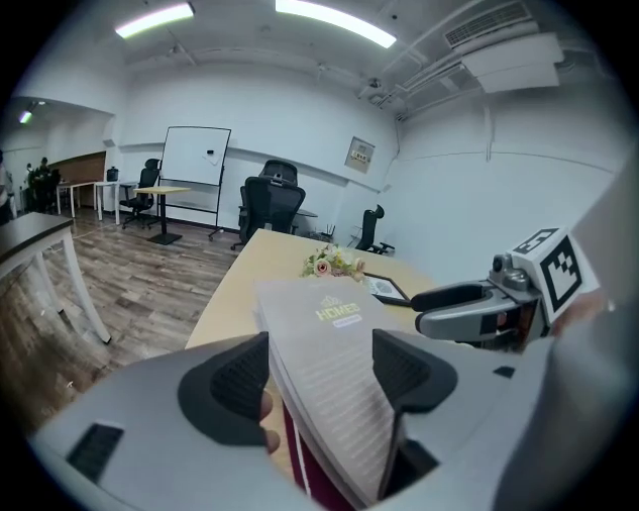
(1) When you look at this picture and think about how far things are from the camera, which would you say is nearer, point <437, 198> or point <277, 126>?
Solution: Point <437, 198>.
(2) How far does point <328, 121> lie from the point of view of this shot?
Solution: About 2.04 m.
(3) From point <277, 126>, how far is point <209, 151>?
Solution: About 1.12 m.
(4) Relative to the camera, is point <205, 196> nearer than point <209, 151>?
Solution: No.
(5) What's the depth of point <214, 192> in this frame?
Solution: About 2.17 m.
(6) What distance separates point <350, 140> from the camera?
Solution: About 2.22 m.
